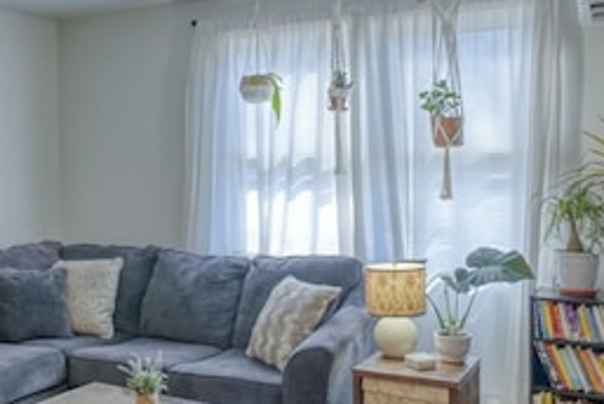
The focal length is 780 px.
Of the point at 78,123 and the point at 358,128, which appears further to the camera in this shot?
the point at 78,123

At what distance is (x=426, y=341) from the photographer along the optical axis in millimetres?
4313

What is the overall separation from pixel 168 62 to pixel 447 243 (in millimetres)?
2074

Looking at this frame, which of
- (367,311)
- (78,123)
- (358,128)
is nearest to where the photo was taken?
(367,311)

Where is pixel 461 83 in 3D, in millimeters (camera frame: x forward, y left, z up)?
(4189, -787, 598)

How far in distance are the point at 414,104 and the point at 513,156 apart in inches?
22.2

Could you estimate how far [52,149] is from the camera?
526 centimetres

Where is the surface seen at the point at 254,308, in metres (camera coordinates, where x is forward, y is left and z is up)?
(4.08, 0.26, -0.56)

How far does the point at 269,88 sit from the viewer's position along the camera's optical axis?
14.1 ft

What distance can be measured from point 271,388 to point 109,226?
2.19 meters

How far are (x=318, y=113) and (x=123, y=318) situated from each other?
1.62 metres

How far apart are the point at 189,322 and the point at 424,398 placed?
1.49m

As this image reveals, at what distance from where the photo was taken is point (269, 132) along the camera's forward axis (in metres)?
4.61

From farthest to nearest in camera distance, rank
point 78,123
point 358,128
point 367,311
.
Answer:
point 78,123
point 358,128
point 367,311

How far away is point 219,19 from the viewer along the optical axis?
187 inches

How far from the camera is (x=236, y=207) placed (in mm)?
4691

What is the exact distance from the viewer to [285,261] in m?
4.24

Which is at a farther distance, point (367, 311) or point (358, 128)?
point (358, 128)

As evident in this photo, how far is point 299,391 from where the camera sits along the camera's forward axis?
10.8 ft

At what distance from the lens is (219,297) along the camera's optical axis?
13.8 ft

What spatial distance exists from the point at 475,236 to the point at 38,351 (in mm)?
2312

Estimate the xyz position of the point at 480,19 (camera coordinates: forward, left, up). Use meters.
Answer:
(4.15, -0.87, 0.90)
